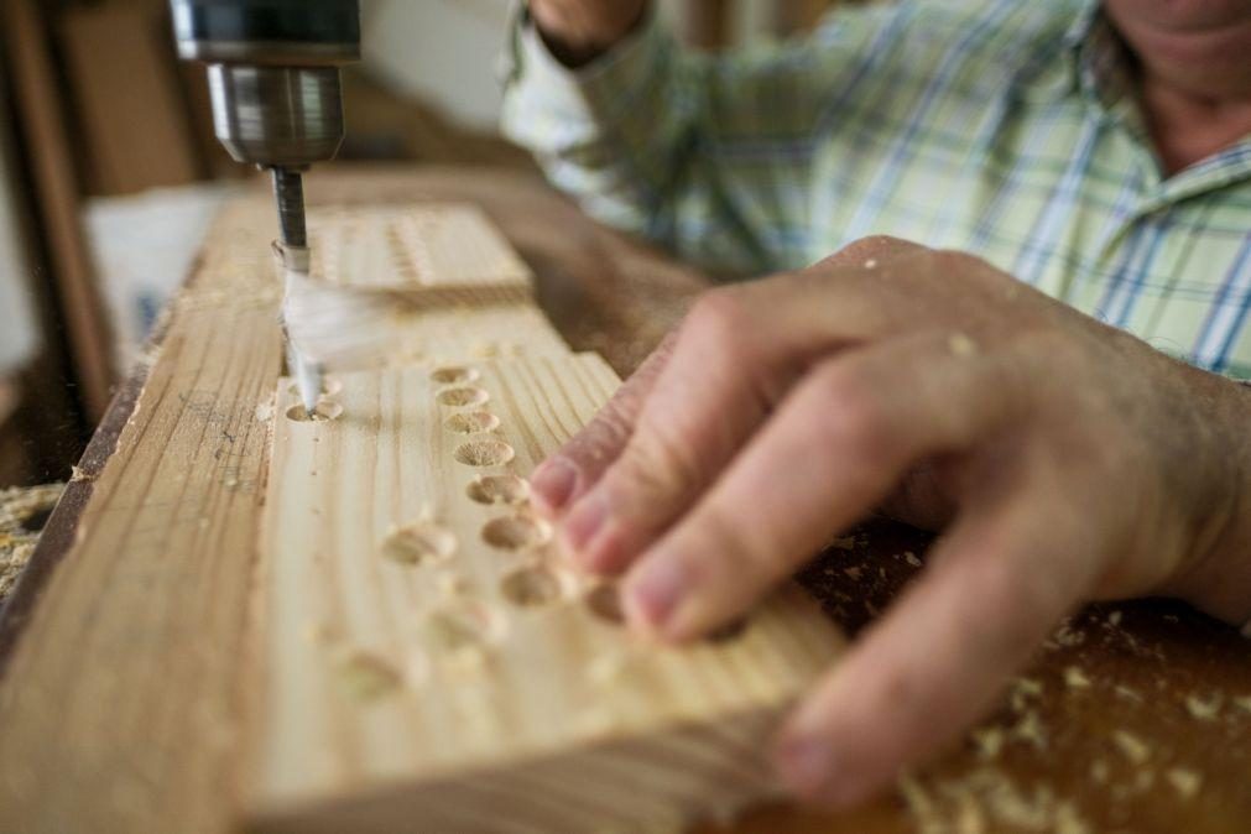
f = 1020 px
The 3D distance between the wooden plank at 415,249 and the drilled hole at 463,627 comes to 332 millimetres.
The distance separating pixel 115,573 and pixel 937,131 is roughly 483 millimetres.
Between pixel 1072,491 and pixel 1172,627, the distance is 88 millimetres.
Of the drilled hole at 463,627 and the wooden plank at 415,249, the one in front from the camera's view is the drilled hole.
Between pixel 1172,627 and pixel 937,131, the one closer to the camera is pixel 1172,627.
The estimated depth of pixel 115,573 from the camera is 228 millimetres.
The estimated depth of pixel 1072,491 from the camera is 193 millimetres.
